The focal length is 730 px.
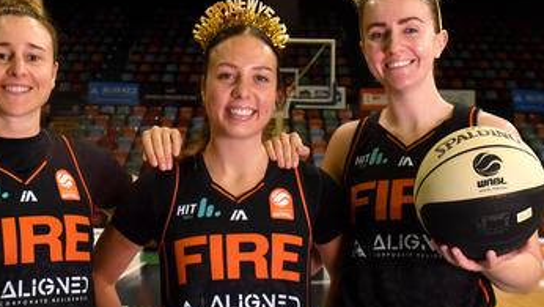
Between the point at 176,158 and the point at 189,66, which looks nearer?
the point at 176,158

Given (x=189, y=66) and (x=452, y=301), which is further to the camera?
(x=189, y=66)

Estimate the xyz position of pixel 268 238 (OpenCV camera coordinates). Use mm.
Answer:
(-11, 204, 1770)

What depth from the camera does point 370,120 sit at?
208 cm

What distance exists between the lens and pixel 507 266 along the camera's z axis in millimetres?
1677

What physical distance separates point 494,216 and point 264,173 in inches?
22.4

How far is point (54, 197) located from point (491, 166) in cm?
101

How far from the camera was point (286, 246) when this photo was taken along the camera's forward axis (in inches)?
70.2

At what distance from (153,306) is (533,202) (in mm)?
4614

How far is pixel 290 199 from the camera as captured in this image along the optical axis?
6.05ft

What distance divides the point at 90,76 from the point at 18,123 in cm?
1314

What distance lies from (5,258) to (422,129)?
111 centimetres

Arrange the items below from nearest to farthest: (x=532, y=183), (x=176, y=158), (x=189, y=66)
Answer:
(x=532, y=183) → (x=176, y=158) → (x=189, y=66)

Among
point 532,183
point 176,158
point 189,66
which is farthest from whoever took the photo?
point 189,66

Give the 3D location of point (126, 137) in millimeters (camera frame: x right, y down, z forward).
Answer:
(-2352, -252, 11591)

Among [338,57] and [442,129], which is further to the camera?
[338,57]

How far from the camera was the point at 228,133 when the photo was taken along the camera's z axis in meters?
1.80

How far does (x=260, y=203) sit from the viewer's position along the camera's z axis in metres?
1.81

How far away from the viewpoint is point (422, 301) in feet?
5.96

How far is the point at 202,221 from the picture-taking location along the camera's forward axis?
5.82 ft

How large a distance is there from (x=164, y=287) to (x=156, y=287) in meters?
5.15

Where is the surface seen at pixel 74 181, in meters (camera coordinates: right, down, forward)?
(-0.49, 0.07, 1.79)

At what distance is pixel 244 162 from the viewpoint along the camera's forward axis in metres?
1.87
